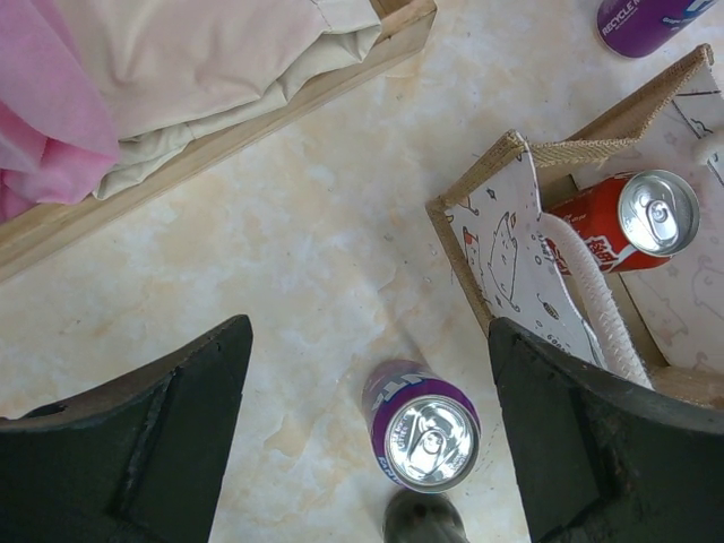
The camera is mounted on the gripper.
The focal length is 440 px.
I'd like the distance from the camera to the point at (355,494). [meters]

0.347

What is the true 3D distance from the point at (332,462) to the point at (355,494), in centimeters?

3.2

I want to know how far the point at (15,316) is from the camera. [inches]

13.2

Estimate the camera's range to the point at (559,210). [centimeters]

32.6

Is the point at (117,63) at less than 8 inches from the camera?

no

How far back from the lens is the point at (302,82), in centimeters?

29.7

